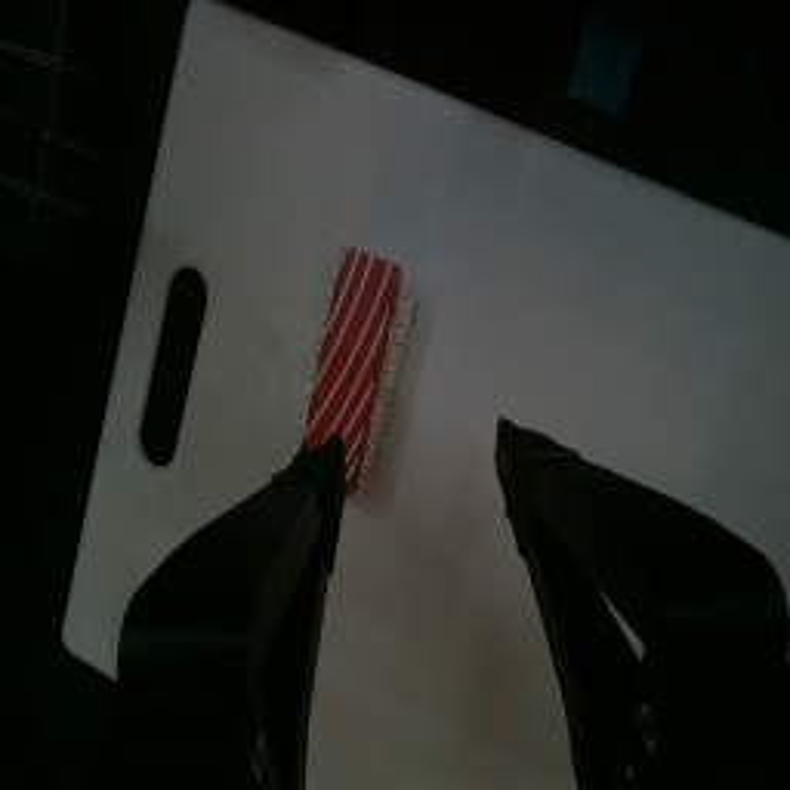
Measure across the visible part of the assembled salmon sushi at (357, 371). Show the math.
Real size: about 3.2 cm
Edges: (314, 361), (389, 379)
Apparent size = sqrt((389 - 314)^2 + (379 - 361)^2) = 77 px
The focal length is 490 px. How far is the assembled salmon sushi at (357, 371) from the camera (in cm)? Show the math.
Distance from the camera = focal length * real size / apparent size = 490 * 3.2 / 77 = 20.4 cm
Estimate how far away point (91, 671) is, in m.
0.266
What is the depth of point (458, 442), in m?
0.225
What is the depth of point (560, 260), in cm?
21.3
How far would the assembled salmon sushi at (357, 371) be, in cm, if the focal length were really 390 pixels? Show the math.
Distance from the camera = focal length * real size / apparent size = 390 * 3.2 / 77 = 16.2 cm
